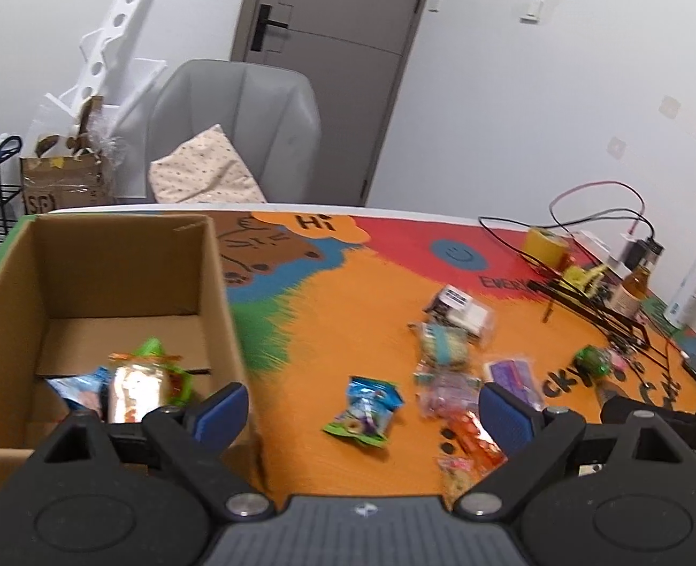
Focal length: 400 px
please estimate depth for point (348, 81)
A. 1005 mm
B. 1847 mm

B

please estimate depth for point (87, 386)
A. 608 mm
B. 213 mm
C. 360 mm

B

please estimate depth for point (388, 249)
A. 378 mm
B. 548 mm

B

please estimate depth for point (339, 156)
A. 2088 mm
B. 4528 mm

A

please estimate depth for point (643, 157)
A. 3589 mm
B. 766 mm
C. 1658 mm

B

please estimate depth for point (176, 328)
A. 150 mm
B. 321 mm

B

